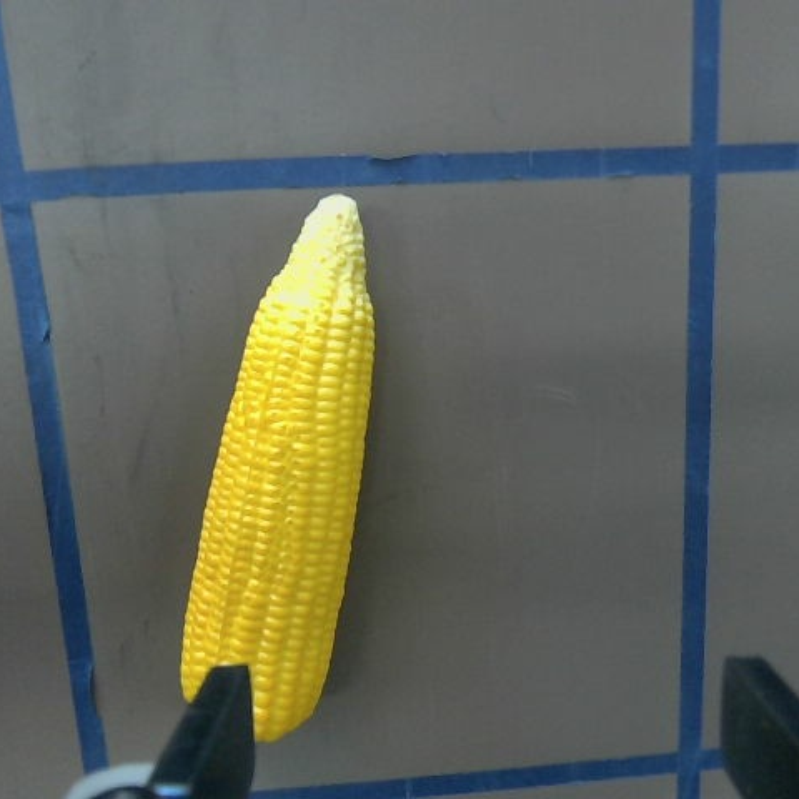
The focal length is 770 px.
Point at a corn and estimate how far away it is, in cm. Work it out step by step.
Location: (280, 506)
Opposite edges: (219, 452), (358, 478)
Apparent size = √((358 - 219)² + (478 - 452)²) = 141 px
Real size ≈ 4.9 cm
Depth = focal length · real size / apparent size = 770 · 4.9 / 141 = 26.8 cm
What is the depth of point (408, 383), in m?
0.29
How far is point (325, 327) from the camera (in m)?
0.25
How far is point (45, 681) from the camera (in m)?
0.30
